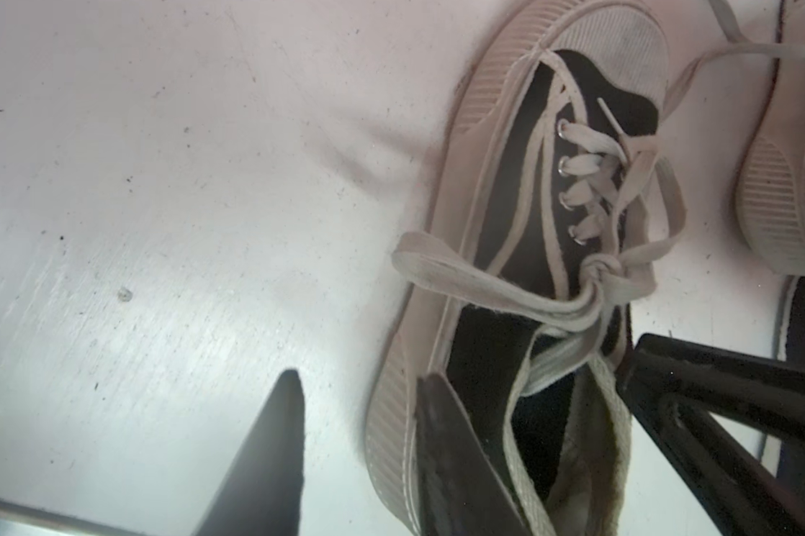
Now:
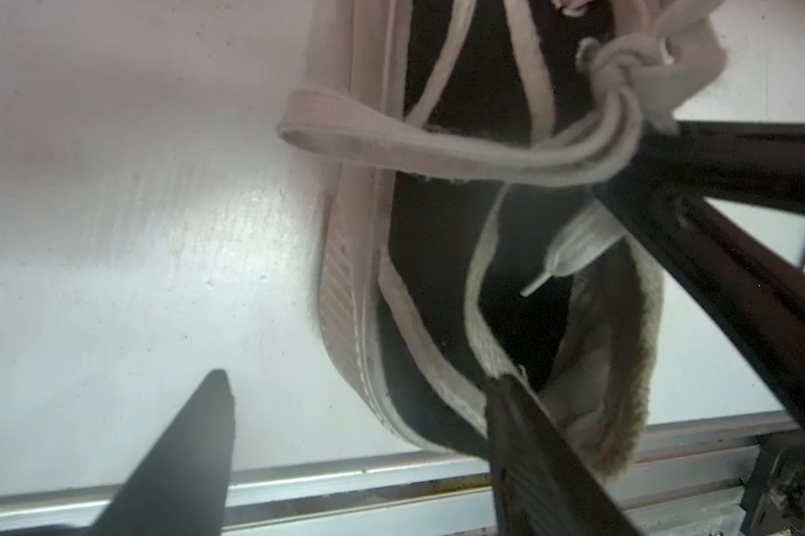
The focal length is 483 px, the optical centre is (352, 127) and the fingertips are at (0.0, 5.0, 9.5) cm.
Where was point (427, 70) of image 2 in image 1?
[492, 254]
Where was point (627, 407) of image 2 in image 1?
out of view
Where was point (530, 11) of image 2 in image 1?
[556, 234]
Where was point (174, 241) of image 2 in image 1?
[282, 335]
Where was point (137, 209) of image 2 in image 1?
[267, 304]
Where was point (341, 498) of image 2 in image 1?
out of view
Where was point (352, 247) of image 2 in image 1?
[411, 368]
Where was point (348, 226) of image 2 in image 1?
[409, 353]
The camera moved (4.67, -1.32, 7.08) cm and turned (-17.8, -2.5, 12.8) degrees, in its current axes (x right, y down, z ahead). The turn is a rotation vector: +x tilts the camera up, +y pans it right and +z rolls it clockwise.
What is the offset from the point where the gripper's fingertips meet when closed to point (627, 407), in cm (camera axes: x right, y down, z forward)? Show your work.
Match in image 1: out of view, so can't triangulate
Depth by eye ≈ 12.6 cm
Right of the camera ≈ 7.2 cm
Down from the camera ≈ 6.9 cm
Offset = (right, down, depth) − fingertips = (7.2, 6.9, 12.6) − (0.0, 5.0, 9.5) = (7.2, 1.9, 3.1) cm
Between the fingers? no
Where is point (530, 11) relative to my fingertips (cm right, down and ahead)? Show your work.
Match in image 1: (556, 234)
Lens distortion: small
Without the rotation = (556, 234) rotated by (17.8, 2.5, -12.8) degrees = (582, 33)
Disparity in x = 582 − 530 = 52 px
Pixels from centre = 582 − 352 = 230 px
Depth = (focal length × move right − pixels from centre × move ahead) / disparity = (483 × 4.67 − 230 × 7.08) / 52 = (2255.61 − 1628.4) / 52 = 627.21 / 52 = 12.1 cm
Right of the camera ≈ 4.5 cm
Down from the camera ≈ -2.7 cm
Offset = (right, down, depth) − fingertips = (4.5, -2.7, 12.1) − (0.0, 5.0, 9.5) = (4.5, -7.7, 2.6) cm
Between the fingers? no
